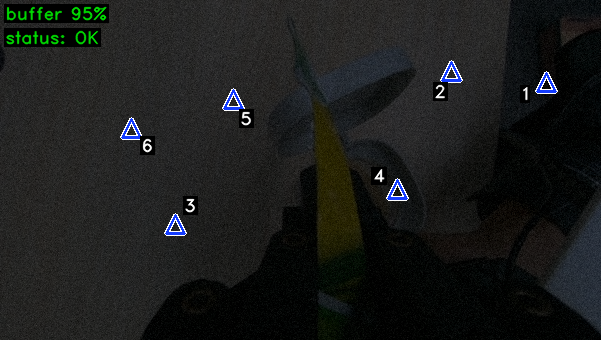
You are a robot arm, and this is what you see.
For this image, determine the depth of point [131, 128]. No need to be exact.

I'd say 29 centimeters.

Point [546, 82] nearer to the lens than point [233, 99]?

no

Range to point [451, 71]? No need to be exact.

Close to 32 centimeters.

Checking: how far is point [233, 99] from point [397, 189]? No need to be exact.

Just about 18 centimeters.

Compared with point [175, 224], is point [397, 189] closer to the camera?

yes

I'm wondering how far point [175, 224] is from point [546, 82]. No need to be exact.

Just about 121 centimeters.

